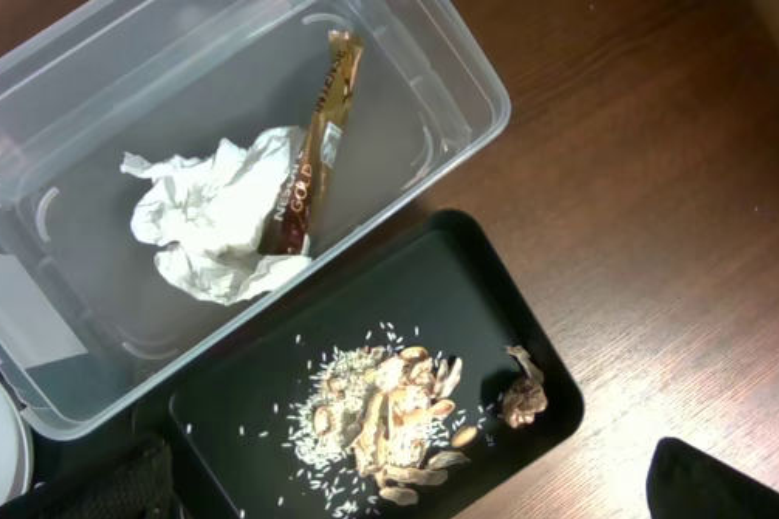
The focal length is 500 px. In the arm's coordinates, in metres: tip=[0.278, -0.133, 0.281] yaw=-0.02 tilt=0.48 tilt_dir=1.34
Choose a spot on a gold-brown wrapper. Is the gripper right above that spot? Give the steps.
Gold-brown wrapper: pixel (291, 217)
Spot straight below the gripper: (366, 340)
Error right in the image ≈ -0.052 m
Error up in the image ≈ 0.084 m
Image right, in the arm's axes = (cos(yaw), sin(yaw)) = (cos(-0.02), sin(-0.02)) = (1.000, -0.020)
Image up, in the arm's axes = (-sin(yaw), cos(yaw)) = (0.020, 1.000)
Move = error right · image right + error up · image up = -0.052 · (1.000, -0.020) + 0.084 · (0.020, 1.000) = (-0.050, 0.085) m
New position = tip + move = (0.278, -0.133) + (-0.050, 0.085) = (0.228, -0.048) m
Length of the move = √((-0.050)² + 0.085²) = 0.099 m
Lined up (within 0.02 m)? 0.099 ≥ 0.02, so no
